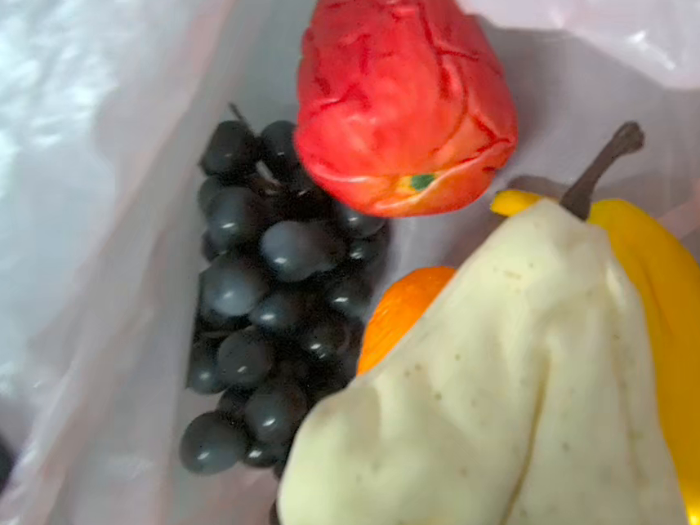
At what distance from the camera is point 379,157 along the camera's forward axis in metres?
0.161

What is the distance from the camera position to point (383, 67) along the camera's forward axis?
0.506 feet

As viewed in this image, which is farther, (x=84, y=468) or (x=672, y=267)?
(x=84, y=468)

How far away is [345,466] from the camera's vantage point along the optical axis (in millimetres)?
75

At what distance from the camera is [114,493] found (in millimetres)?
181

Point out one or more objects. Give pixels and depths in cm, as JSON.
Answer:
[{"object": "bumpy red fruit", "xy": [403, 92], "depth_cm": 15.3}, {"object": "yellow banana", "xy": [688, 337], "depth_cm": 13.1}, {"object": "pale cream pear-shaped fake fruit", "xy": [493, 491], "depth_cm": 6.9}]

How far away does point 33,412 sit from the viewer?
0.496 feet

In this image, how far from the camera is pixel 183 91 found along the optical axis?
0.113 metres

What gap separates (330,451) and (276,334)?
0.119 m

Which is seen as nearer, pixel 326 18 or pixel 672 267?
pixel 672 267

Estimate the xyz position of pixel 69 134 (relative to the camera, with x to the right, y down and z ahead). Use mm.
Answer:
(-47, -21, 113)

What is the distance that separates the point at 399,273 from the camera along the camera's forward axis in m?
0.217

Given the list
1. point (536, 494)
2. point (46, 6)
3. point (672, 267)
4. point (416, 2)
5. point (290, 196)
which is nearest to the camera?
point (536, 494)

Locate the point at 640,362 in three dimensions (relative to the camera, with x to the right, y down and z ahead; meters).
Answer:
(0.042, 0.013, 0.071)

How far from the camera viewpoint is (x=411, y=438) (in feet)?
0.242

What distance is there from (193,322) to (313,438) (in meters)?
0.129

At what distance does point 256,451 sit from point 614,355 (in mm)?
147
